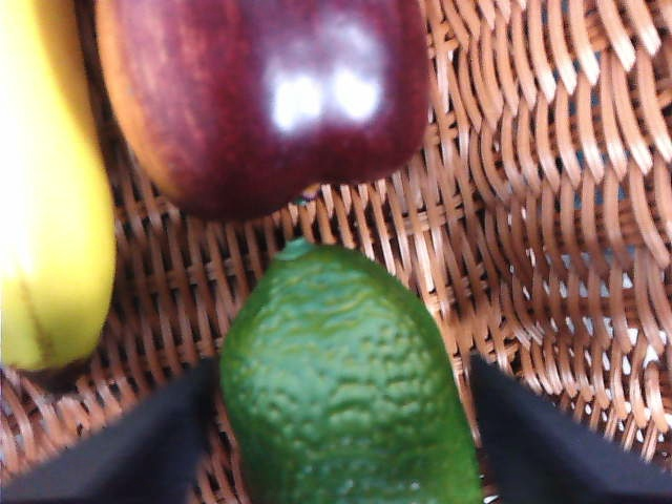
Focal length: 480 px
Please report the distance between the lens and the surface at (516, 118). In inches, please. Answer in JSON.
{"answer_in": 5.0}

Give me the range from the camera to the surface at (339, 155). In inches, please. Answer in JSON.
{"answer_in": 3.6}

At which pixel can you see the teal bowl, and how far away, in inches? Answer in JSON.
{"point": null, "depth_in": null}

